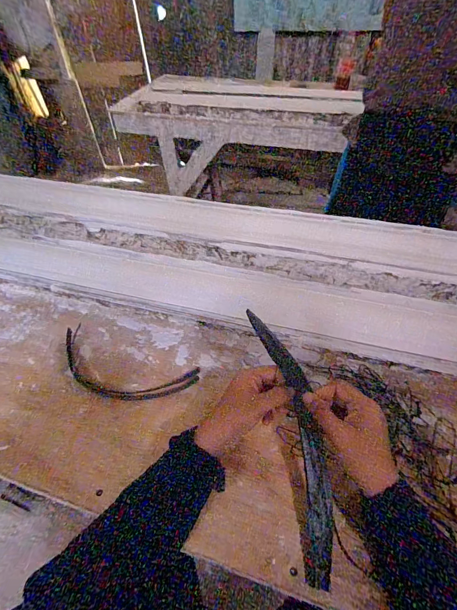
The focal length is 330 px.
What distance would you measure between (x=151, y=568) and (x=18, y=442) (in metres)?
0.245

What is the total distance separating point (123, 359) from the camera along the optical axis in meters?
0.522

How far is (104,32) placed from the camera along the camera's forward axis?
2.210 meters

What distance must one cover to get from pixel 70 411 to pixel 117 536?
19.1 cm

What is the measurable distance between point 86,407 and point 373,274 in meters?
0.523

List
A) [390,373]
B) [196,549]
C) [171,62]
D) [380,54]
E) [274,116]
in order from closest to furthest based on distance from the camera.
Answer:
[196,549], [390,373], [380,54], [274,116], [171,62]

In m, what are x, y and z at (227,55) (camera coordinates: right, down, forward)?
(-0.004, -1.574, 2.081)

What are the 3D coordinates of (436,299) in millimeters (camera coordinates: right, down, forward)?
(365, -10, 579)

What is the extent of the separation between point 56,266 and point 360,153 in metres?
0.952

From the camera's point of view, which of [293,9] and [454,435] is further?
[293,9]

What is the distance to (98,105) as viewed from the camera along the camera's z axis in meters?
2.412

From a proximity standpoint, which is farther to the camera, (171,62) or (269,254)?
(171,62)

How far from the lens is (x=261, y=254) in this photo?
63.7 centimetres

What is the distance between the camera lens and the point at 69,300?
0.606 metres

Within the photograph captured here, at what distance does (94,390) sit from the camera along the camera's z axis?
491 mm

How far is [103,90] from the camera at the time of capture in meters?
2.379

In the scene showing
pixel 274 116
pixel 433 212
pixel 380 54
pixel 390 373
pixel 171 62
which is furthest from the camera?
pixel 171 62

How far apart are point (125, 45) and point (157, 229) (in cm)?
232.3

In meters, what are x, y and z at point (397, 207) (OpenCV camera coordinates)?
(0.545, -0.314, 1.065)

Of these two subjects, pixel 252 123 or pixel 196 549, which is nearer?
pixel 196 549

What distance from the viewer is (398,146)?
0.995 metres

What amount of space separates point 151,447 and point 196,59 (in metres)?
2.495

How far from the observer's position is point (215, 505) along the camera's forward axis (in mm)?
377
